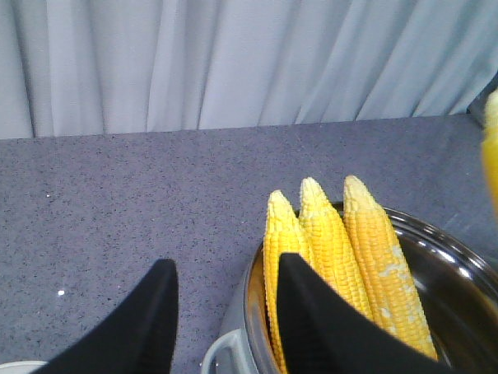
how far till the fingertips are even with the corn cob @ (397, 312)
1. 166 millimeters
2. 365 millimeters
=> 1
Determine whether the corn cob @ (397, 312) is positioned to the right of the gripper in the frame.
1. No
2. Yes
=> 2
